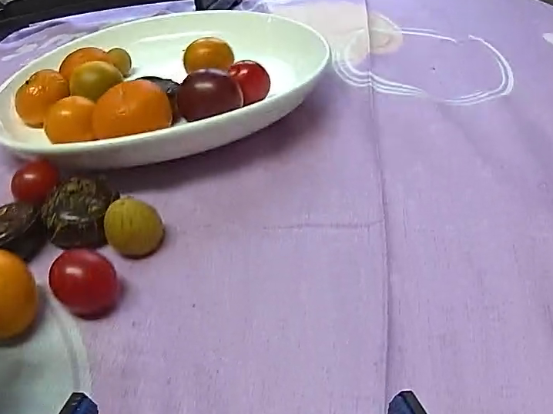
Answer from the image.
**Question:** is the red tomato at pixel (85, 284) over 1.4 cm wide
**Answer:** yes

**Question:** Can I get the width of the small yellow-green fruit at pixel (132, 225) in centimetres?
**Answer:** ~2.9 cm

**Question:** Estimate the camera's range to the yellow fruit at pixel (94, 79). Measure in centimetres.
**Answer:** ~29.7 cm

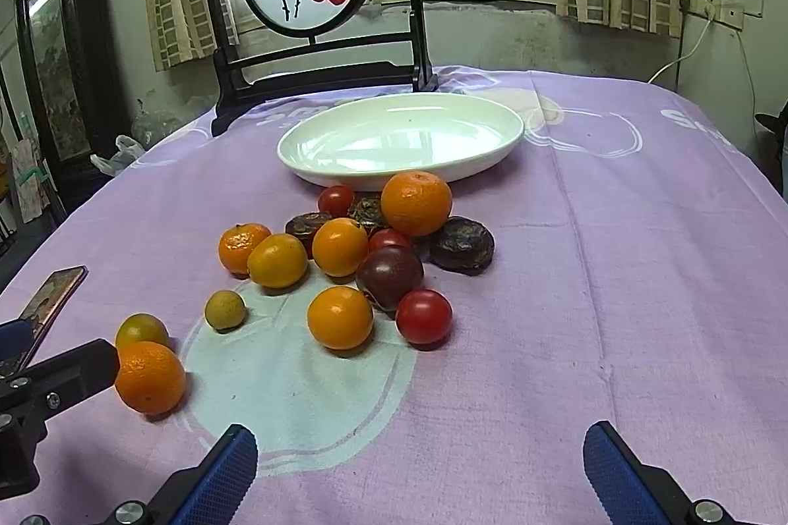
**Question:** Estimate the camera's range to the red tomato at pixel (425, 313). Measure in centimetres.
**Answer:** ~21.1 cm

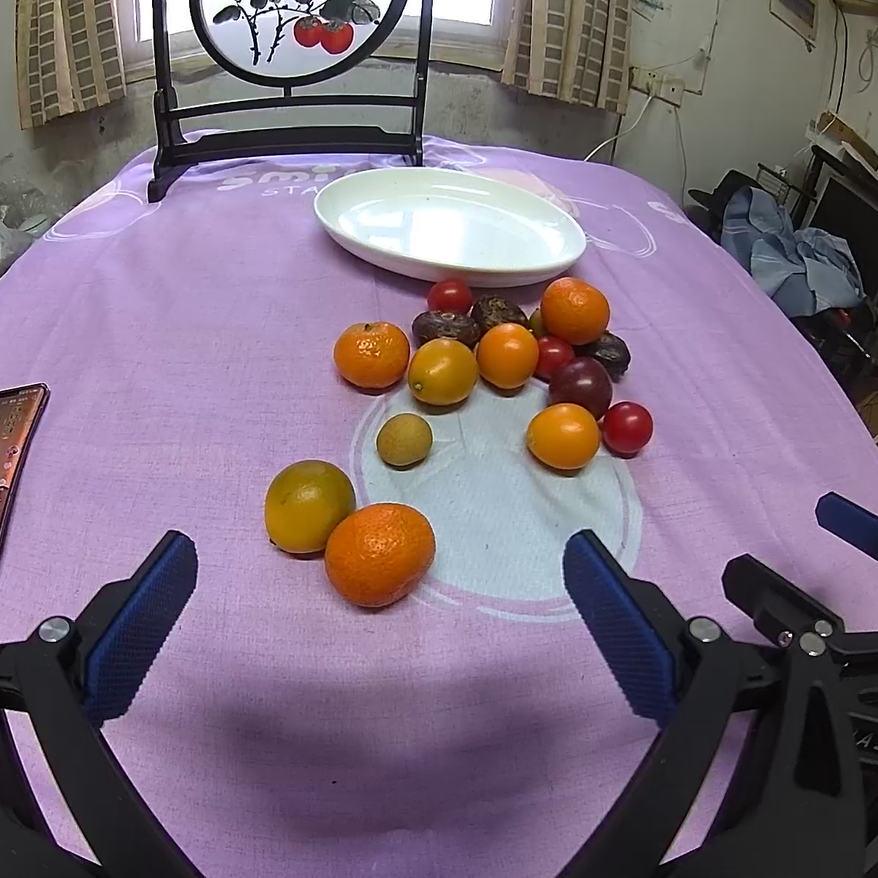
**Question:** Estimate the camera's range to the large orange mandarin at pixel (379, 551). Measure in centimetres.
**Answer:** ~15.5 cm

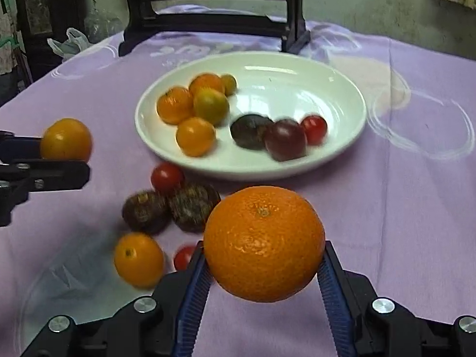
**Question:** Estimate the camera's range to the orange fruit at pixel (264, 237). Measure in centimetres.
**Answer:** ~9.4 cm

